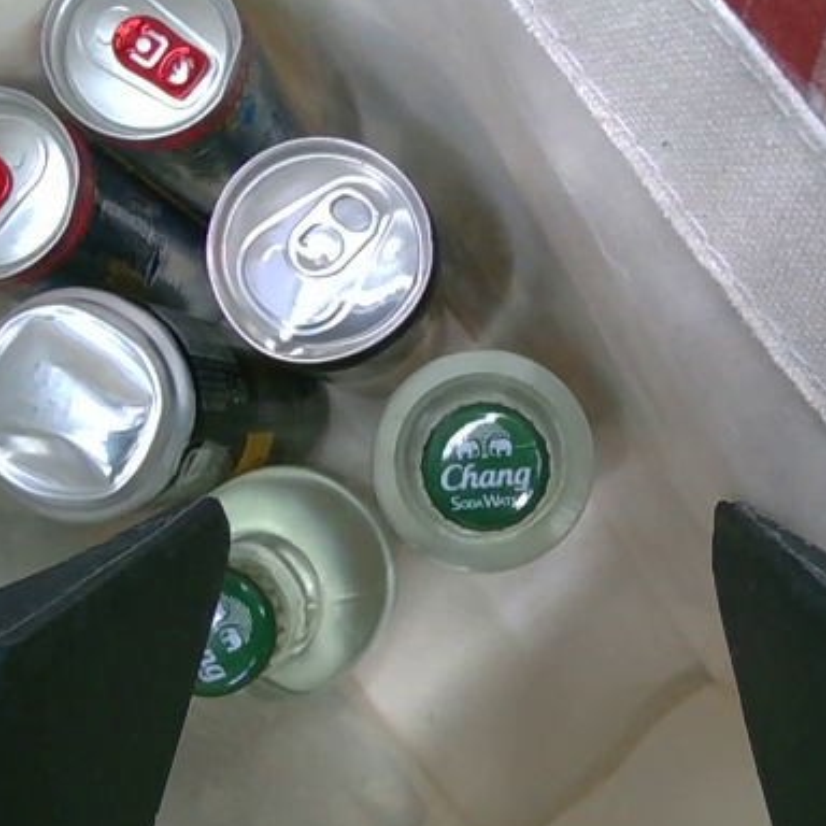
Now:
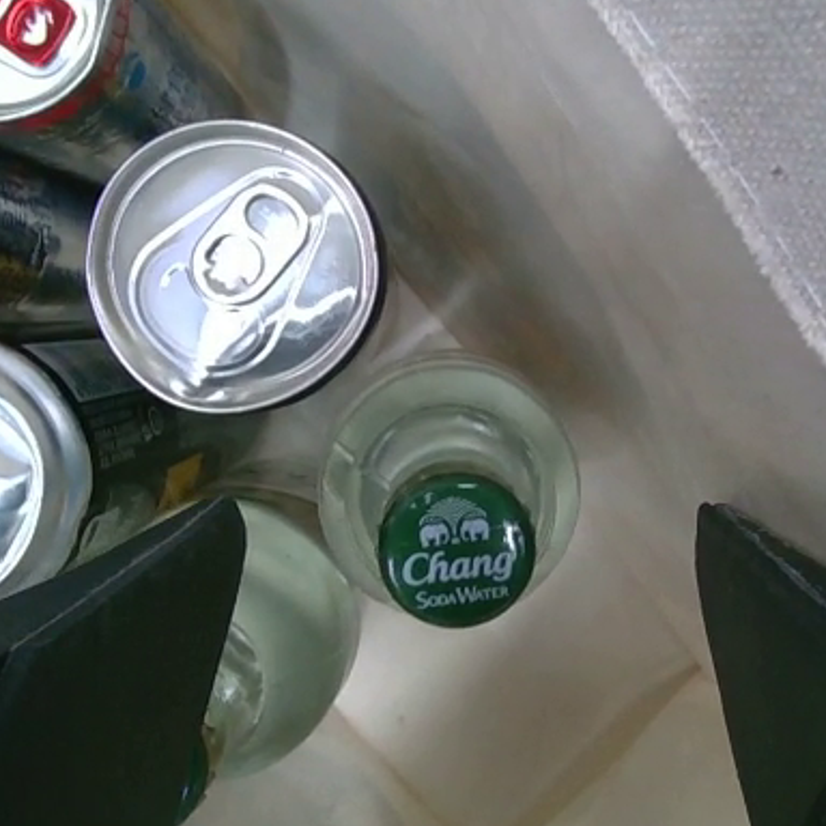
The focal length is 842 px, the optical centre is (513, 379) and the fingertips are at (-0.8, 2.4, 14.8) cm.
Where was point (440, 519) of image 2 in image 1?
[473, 438]
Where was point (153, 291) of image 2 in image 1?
[256, 265]
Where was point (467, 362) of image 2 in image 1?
[502, 351]
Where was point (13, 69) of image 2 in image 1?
[160, 102]
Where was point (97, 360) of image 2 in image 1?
[202, 333]
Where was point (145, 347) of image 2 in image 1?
[246, 310]
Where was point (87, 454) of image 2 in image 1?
[193, 396]
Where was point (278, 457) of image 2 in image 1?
[335, 467]
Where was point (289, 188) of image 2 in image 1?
[366, 191]
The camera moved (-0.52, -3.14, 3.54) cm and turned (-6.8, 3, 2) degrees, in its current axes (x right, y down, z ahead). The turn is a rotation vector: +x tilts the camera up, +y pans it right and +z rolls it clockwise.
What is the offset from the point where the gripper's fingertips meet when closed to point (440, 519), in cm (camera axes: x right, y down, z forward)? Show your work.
In image 1: (473, 438)
Lens distortion: small
Corrected for the turn = (473, 438) rotated by (6.8, -3, -2) degrees = (429, 340)
Disparity in y = 340 − 519 = -179 px
Pixels from centre = 340 − 379 = -39 px
Depth = (focal length × move down − pixels from centre × move ahead) ÷ disparity = (842 × (-3.14) − (-39) × 3.54) ÷ (-179) = (-2643.88 − (-138.06)) ÷ (-179) = -2505.82 ÷ (-179) = 14.0 cm
Right of the camera = (x − centre x) × depth ÷ focal length = (440 − 513) × 14.0 ÷ 842 = -1.2 cm
Down from the camera = (y − centre y) × depth ÷ focal length = (519 − 379) × 14.0 ÷ 842 = 2.3 cm
From the fingertips = (right, down, depth) − fingertips = (-1.2, 2.3, 14.0) − (-0.8, 2.4, 14.8) = (-0.4, -0.1, -0.8) cm
Would closing now pinch that exact spot? yes
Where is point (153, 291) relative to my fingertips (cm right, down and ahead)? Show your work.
In image 1: (256, 265)
Lens distortion: small
Corrected for the turn = (256, 265) rotated by (6.8, -3, -2) degrees = (195, 168)
Disparity in y = 168 − 291 = -123 px
Pixels from centre = 168 − 379 = -211 px
Depth = (focal length × move down − pixels from centre × move ahead) ÷ disparity = (842 × (-3.14) − (-211) × 3.54) ÷ (-123) = (-2643.88 − (-746.94)) ÷ (-123) = -1896.94 ÷ (-123) = 15.4 cm
Right of the camera = (x − centre x) × depth ÷ focal length = (153 − 513) × 15.4 ÷ 842 = -6.6 cm
Down from the camera = (y − centre y) × depth ÷ focal length = (291 − 379) × 15.4 ÷ 842 = -1.6 cm
From the fingertips = (right, down, depth) − fingertips = (-6.6, -1.6, 15.4) − (-0.8, 2.4, 14.8) = (-5.8, -4.0, 0.6) cm
Would closing now pinch that exact spot? no
